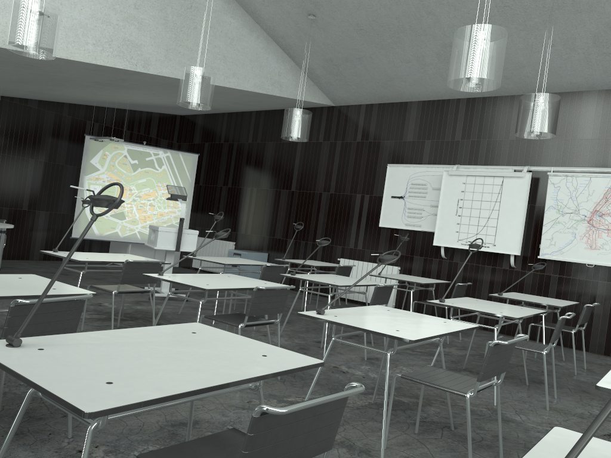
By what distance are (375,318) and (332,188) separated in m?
6.07

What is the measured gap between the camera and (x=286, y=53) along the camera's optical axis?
796cm

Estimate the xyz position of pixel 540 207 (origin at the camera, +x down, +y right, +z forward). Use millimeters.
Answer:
(-276, 3064, 6905)

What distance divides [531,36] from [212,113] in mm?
6559

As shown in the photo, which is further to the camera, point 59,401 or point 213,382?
point 213,382

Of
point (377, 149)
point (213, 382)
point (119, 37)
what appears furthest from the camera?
point (377, 149)

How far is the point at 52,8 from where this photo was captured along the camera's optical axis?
414 cm

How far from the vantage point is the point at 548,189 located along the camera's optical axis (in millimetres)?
6725

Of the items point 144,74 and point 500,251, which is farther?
point 500,251

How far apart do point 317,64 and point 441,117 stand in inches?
79.4

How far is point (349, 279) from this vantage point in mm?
5329

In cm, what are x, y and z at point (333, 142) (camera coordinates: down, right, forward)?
(-147, 48, 901)

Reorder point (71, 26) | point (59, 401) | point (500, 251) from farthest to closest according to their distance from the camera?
point (500, 251)
point (71, 26)
point (59, 401)

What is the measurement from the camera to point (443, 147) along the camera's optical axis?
7.81 meters

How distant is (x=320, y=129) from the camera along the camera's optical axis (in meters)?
9.22

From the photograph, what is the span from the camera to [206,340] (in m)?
1.99

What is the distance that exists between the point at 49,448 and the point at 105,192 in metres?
7.48

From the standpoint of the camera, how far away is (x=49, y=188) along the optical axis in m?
9.38

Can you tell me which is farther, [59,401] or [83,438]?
[83,438]

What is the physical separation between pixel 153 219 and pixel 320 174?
3.19m

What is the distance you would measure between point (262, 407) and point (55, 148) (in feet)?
30.9

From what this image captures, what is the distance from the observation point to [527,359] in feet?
18.3

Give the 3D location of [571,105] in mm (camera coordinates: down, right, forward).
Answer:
(-1588, 3425, 6818)
